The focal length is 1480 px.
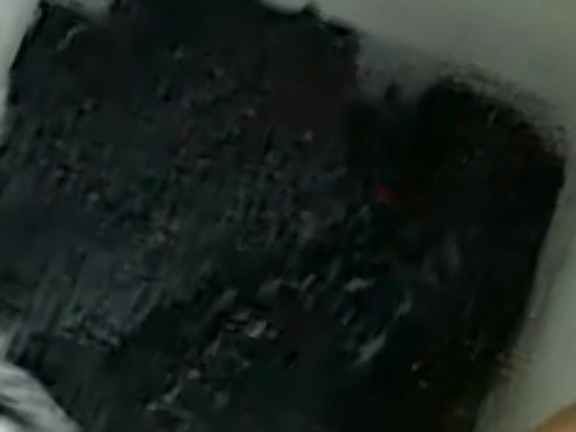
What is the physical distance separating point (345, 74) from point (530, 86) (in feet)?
0.332

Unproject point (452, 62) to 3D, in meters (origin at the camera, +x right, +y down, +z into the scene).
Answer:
(0.090, -0.084, 0.803)

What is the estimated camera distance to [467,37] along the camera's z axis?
0.800 meters

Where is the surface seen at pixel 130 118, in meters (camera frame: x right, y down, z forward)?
(-0.082, -0.051, 0.788)

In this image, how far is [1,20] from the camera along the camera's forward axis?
2.577ft

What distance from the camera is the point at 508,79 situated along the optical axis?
2.626ft

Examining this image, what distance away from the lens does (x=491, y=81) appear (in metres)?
0.802

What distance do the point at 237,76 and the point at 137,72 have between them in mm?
53

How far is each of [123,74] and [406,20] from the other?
0.155 meters

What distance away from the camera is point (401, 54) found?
804mm

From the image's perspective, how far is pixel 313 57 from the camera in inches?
31.69

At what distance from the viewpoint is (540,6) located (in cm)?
79.6

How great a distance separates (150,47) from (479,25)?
178mm

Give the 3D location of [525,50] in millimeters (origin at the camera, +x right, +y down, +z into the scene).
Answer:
(129, -90, 797)

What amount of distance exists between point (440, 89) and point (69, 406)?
0.852 feet

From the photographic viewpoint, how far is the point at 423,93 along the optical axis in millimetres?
802

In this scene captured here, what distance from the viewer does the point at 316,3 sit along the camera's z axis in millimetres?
807
